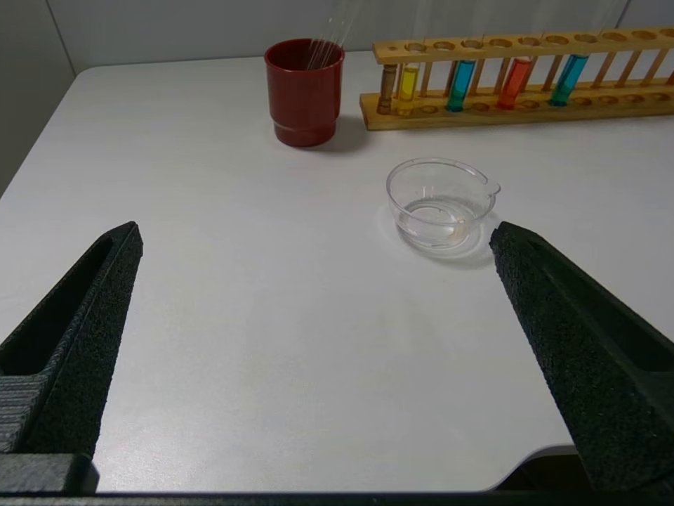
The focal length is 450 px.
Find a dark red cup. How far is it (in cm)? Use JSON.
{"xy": [302, 90], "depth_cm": 44.7}
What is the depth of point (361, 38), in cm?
65.4
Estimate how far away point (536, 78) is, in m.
0.556
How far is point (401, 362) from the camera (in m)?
0.308
